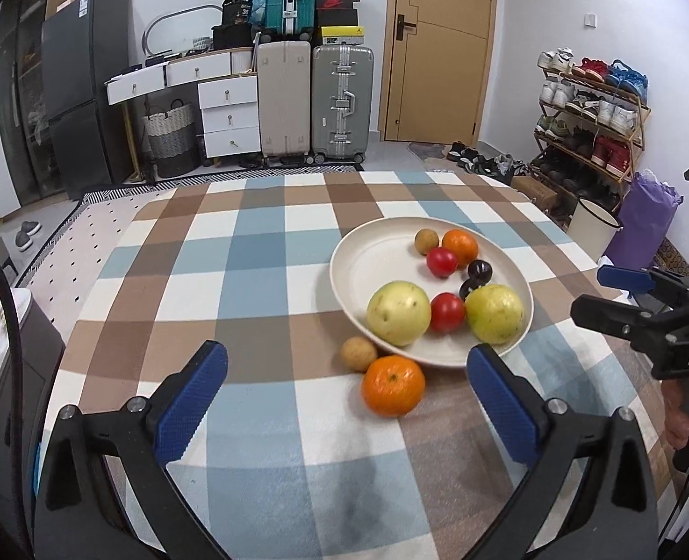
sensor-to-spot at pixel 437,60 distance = 2.2m
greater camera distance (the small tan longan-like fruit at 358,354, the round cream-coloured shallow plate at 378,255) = the round cream-coloured shallow plate
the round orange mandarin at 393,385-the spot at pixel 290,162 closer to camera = the round orange mandarin at 393,385
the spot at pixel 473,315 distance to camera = 0.3m
